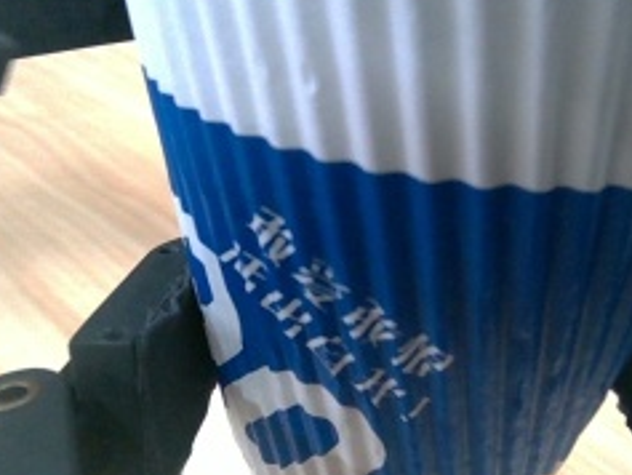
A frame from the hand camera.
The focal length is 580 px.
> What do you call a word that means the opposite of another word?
An antonym
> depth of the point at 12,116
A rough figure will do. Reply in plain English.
The camera is 0.40 m from the point at 12,116.
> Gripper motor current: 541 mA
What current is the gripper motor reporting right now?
The gripper motor current reads 541 mA.
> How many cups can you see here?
There is one cup in view.
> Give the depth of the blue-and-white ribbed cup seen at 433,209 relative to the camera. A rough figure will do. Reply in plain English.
It's roughly 0.05 m from the lens.
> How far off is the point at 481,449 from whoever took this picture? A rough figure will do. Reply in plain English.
Around 0.07 m.
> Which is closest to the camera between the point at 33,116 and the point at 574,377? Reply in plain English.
The nearer one is the point at 574,377.
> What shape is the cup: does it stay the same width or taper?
The cup tapers, getting narrower toward the bottom.
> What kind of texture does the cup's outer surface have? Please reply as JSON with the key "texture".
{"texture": "vertical ridges"}
